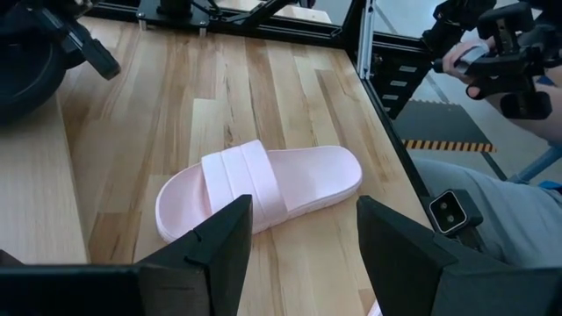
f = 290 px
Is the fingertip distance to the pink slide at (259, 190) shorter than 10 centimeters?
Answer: no
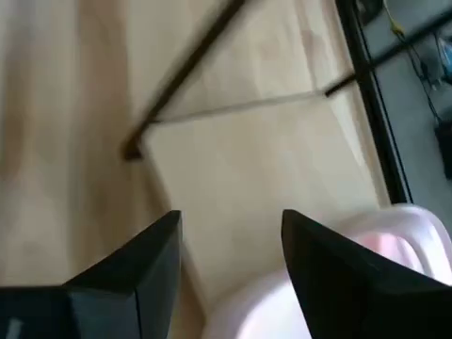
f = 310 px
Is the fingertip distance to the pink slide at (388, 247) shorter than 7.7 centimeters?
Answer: no
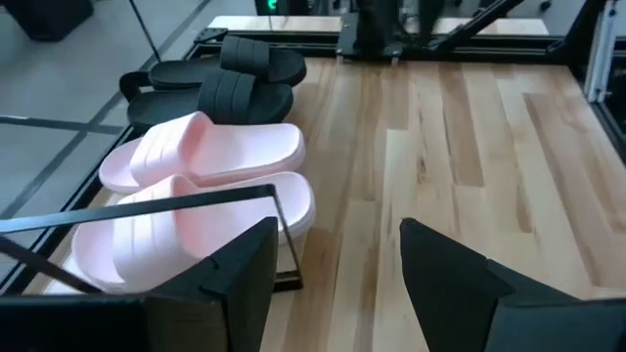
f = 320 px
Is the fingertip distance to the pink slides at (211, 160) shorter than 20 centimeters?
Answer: no
